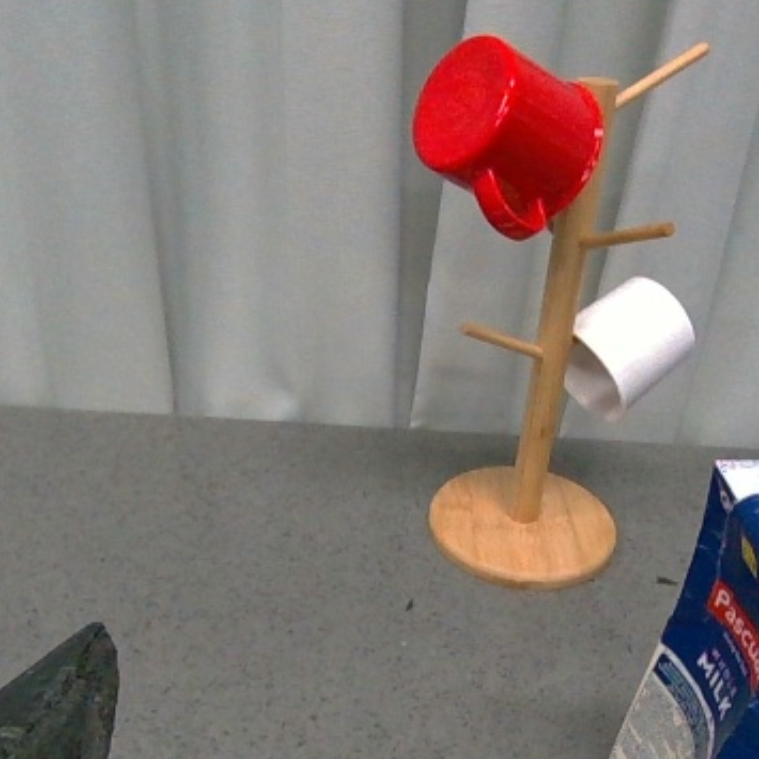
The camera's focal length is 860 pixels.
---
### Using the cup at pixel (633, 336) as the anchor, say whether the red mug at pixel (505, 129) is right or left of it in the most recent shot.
Left.

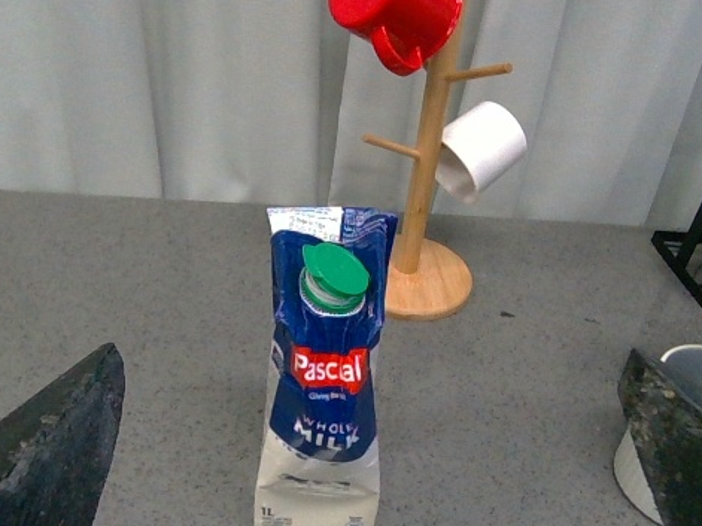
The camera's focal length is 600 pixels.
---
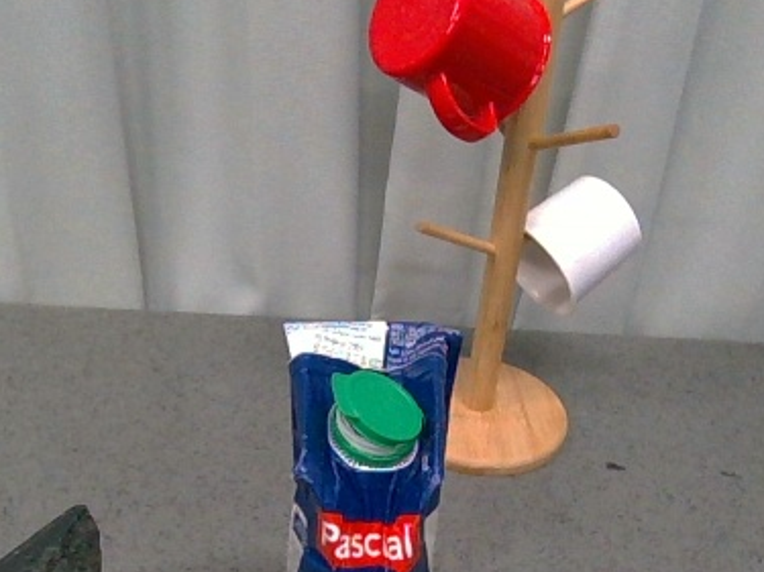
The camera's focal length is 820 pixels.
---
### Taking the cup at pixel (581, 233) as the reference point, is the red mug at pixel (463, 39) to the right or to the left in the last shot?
Left.

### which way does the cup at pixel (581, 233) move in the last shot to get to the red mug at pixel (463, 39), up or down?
Up.

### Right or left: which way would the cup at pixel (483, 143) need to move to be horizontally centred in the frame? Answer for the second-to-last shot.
Left.

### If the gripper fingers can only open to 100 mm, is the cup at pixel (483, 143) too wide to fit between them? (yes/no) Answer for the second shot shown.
No.

